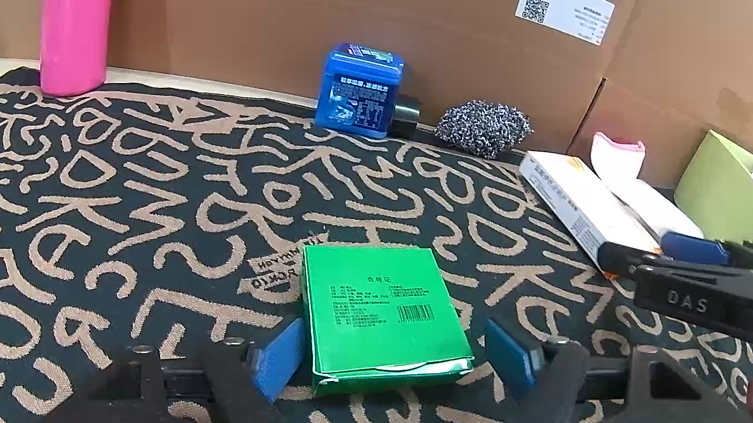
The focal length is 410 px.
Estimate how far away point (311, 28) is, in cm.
29.7
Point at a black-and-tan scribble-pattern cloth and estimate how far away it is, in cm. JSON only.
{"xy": [123, 203], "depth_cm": 18.6}
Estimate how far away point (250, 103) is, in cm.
29.7
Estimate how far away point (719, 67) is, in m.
0.29
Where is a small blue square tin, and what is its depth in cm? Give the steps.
Location: (361, 89)
Endpoints: (320, 83), (396, 98)
Size in pixels = √((396 − 320)² + (98 − 83)²) = 77 px
True size ≈ 5.5 cm
Depth = focal length × true size / size in pixels = 410 × 5.5 / 77 = 29.3 cm
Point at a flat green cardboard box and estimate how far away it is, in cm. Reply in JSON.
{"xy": [380, 310], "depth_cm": 15.3}
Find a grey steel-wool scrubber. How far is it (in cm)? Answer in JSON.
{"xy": [483, 127], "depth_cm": 31.1}
